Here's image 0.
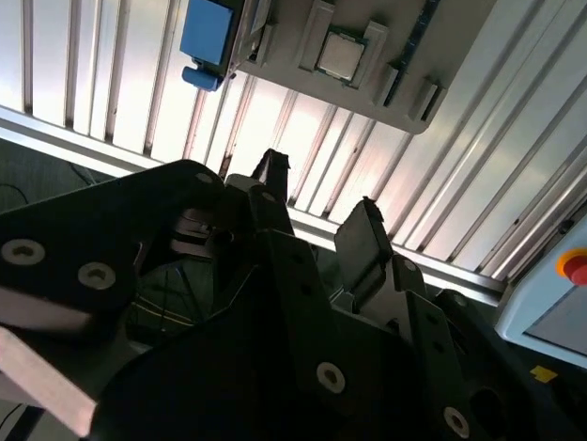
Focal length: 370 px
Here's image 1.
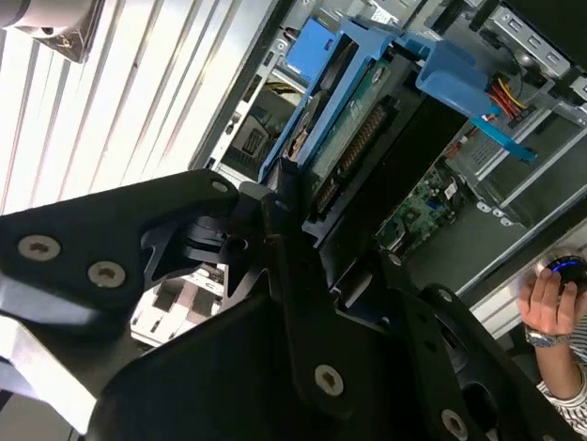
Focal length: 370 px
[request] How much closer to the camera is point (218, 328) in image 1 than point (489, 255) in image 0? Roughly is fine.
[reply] 365 mm
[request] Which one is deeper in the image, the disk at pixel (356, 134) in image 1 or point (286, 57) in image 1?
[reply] point (286, 57) in image 1
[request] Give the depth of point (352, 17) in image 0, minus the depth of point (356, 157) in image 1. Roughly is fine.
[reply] 182 mm
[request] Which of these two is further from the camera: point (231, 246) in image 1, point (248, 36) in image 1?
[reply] point (248, 36) in image 1
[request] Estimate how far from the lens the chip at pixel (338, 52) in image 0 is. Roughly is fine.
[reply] 310 mm
